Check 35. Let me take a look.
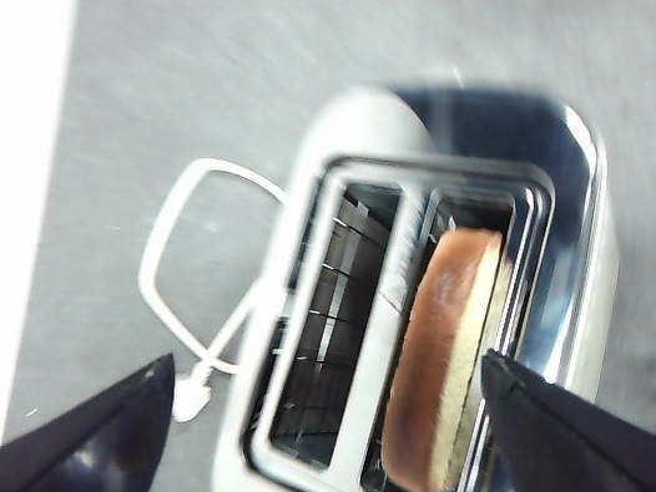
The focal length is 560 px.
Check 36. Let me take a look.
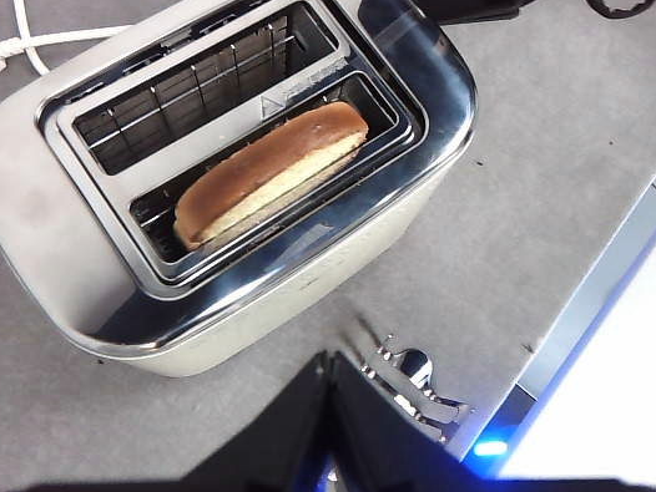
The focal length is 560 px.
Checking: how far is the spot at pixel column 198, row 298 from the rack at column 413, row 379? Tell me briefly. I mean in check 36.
The distance is about 23.3 centimetres.
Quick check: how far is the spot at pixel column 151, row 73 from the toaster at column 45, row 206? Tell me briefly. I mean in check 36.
Best guess: 8.6 centimetres.
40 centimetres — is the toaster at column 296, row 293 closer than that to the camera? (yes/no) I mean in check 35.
yes
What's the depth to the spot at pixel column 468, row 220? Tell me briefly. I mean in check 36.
I'd say 48.3 centimetres.
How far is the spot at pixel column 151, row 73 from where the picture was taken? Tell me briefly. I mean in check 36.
It's about 29.5 centimetres away.
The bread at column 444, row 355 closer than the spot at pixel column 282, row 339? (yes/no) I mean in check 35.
yes
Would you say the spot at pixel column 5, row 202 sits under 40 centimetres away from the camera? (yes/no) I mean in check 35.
no
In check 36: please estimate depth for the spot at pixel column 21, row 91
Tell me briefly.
28.1 centimetres or so.
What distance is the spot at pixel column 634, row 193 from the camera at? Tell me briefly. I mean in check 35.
The camera is 39.7 centimetres from the spot at pixel column 634, row 193.
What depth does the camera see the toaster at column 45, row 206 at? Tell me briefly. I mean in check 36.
I'd estimate 26.5 centimetres.
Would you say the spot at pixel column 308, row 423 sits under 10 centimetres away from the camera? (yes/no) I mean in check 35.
no
